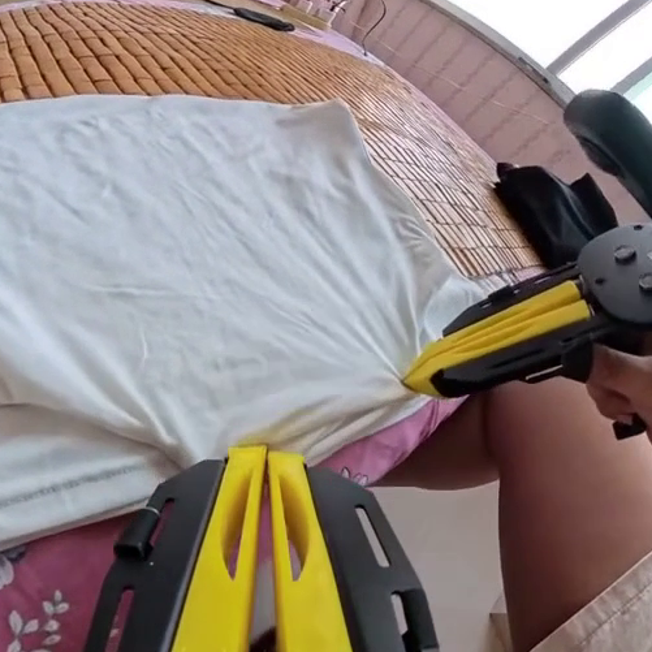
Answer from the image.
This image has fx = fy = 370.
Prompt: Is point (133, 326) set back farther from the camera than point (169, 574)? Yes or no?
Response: Yes.

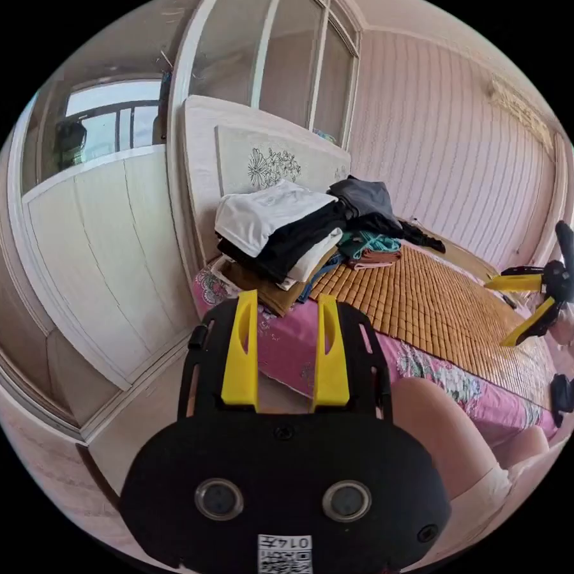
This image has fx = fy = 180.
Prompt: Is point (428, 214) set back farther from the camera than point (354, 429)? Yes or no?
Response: Yes.

